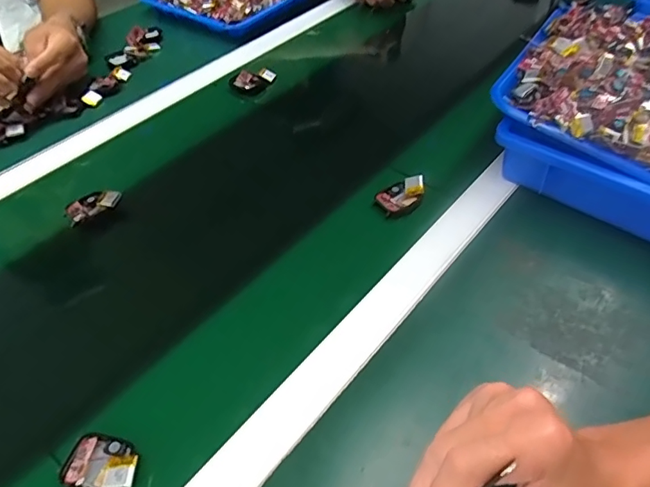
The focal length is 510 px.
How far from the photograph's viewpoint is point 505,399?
0.266 m

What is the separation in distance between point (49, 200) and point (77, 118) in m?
0.151

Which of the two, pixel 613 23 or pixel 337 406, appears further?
pixel 613 23

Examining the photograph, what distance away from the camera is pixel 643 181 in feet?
1.393

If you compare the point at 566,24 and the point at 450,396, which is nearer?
the point at 450,396

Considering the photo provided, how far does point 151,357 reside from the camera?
114.4 centimetres

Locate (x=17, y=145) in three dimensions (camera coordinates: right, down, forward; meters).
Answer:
(-0.374, -0.120, 0.654)

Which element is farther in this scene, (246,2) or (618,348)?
(246,2)

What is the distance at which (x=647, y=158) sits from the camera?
0.423 metres

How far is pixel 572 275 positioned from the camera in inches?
17.52

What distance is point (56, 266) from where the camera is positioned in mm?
1061

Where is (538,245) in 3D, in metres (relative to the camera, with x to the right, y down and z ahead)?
(0.207, 0.002, 0.474)

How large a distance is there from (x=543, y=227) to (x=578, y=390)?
17.5 centimetres

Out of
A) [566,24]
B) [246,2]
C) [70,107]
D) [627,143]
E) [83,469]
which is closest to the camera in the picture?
[83,469]

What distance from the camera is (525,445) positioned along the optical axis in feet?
0.769

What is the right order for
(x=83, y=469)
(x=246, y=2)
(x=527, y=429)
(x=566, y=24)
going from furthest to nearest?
(x=246, y=2)
(x=566, y=24)
(x=83, y=469)
(x=527, y=429)

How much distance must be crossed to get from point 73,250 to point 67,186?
1.119 feet

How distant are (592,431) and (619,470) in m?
0.038

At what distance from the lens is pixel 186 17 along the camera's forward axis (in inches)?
31.81

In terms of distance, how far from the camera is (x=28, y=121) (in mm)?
673

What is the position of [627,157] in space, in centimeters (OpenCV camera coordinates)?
(26.7, -7.6, 42.6)

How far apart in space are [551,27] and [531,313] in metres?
0.326

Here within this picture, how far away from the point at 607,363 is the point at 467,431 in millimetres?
197
